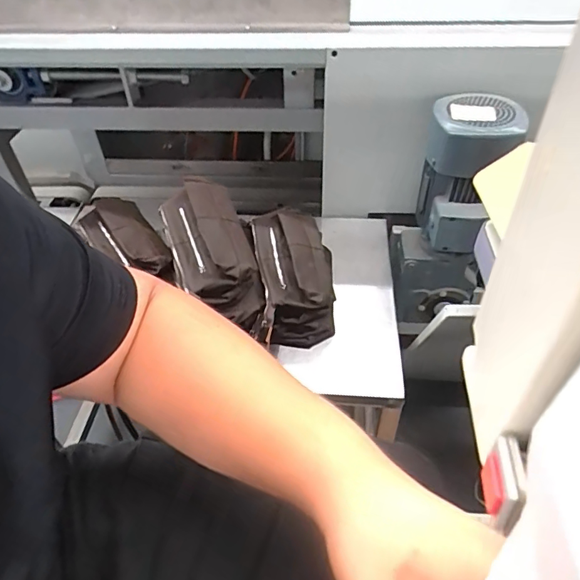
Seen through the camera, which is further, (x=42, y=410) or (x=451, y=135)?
(x=451, y=135)

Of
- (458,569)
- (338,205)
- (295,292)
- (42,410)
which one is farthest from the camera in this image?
(338,205)

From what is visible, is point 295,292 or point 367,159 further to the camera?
point 367,159

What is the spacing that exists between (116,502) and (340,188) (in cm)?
91.0

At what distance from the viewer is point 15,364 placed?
0.263 meters

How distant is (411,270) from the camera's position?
1.032 metres

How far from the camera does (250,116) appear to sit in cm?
106.0

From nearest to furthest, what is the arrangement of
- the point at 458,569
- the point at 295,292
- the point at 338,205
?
the point at 458,569, the point at 295,292, the point at 338,205

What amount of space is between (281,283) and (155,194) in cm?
100.9

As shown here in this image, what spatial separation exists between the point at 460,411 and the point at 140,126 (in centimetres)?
106.0

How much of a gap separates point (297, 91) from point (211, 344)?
2.655 ft

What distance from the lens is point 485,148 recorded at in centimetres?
81.3

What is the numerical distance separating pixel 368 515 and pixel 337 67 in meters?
0.884

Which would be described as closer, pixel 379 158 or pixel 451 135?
pixel 451 135

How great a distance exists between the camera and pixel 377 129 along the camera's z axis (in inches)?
39.66

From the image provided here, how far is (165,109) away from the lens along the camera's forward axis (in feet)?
3.361

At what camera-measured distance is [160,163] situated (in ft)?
5.554

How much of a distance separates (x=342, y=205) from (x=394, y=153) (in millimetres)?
205

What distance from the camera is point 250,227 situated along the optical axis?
3.118 feet

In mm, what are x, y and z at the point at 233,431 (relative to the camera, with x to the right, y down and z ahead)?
(-36, 90, 300)

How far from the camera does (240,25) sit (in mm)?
954

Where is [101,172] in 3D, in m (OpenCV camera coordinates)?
(-0.660, -0.412, 1.653)

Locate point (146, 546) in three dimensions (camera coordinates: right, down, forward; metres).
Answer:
(-0.120, 0.213, 0.392)
